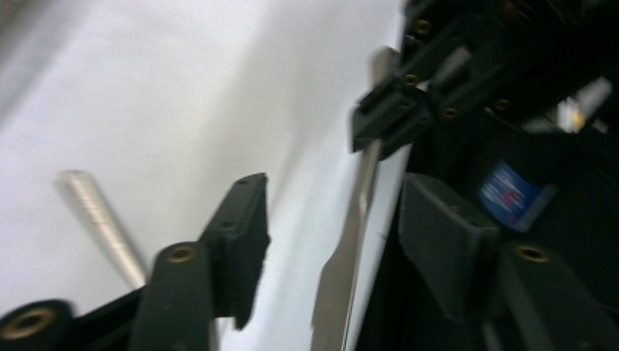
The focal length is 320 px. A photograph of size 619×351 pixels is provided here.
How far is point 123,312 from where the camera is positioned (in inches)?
2.45

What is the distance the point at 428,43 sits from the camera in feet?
0.437

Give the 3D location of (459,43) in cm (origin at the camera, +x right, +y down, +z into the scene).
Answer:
(6.4, -5.7, 13.4)

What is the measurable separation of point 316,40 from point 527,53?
0.152 meters

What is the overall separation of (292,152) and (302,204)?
0.035 meters

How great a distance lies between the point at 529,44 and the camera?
0.121 meters

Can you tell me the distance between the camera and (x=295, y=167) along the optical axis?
0.211m

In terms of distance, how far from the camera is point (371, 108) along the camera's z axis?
0.159m

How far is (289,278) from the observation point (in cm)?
19.2

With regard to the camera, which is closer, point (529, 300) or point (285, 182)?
point (529, 300)

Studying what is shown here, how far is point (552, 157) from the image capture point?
245 mm

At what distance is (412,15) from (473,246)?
99mm

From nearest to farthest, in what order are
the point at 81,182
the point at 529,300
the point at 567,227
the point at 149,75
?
the point at 529,300, the point at 81,182, the point at 149,75, the point at 567,227

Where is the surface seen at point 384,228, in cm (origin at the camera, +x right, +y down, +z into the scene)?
(5.1, 3.5, 21.3)

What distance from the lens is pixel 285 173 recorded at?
8.20 inches

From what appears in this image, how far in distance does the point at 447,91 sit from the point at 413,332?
0.161 m

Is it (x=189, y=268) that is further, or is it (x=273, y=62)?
(x=273, y=62)

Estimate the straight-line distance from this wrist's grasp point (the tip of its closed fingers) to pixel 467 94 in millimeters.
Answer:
78

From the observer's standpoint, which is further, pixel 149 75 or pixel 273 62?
pixel 273 62

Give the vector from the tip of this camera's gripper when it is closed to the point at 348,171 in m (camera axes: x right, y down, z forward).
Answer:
(0.017, -0.010, 0.104)

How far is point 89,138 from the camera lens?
0.618 ft

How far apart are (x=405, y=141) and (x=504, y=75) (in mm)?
50

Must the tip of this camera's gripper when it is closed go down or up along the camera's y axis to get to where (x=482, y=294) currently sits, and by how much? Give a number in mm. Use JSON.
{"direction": "down", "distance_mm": 21}

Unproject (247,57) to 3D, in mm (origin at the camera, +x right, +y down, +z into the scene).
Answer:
(-44, -84, 224)

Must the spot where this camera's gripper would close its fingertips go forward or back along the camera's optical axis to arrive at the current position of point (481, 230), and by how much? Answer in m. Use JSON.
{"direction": "back", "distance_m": 0.042}

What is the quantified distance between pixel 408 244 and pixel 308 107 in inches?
5.61

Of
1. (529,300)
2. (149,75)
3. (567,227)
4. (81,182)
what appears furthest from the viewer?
(567,227)
